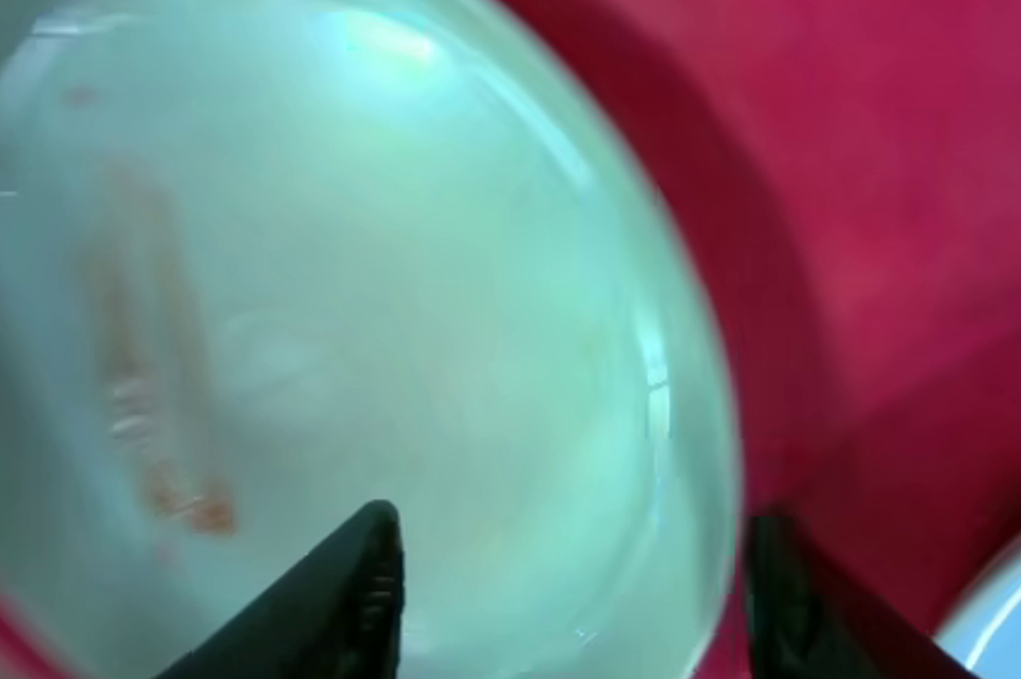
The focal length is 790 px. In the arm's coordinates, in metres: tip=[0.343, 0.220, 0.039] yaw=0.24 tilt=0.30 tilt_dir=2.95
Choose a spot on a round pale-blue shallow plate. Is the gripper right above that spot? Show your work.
Round pale-blue shallow plate: pixel (292, 255)
Going straight down, the gripper lands at: (646, 375)
Offset right in the image ≈ -0.071 m
Offset up in the image ≈ 0.014 m
Image right, in the arm's axes = (cos(yaw), sin(yaw)) = (cos(0.24), sin(0.24)) = (0.971, 0.238)
Image up, in the arm's axes = (-sin(yaw), cos(yaw)) = (-0.238, 0.971)
Move = offset right * image right + offset up * image up = -0.071 * (0.971, 0.238) + 0.014 * (-0.238, 0.971) = (-0.072, -0.003) m
Target = tip + move = (0.343, 0.220) + (-0.072, -0.003) = (0.271, 0.217) m
Distance to move = sqrt((-0.072)^2 + (-0.003)^2) = 0.072 m
Lined up (within 0.02 m)? 0.072 >= 0.02, so no
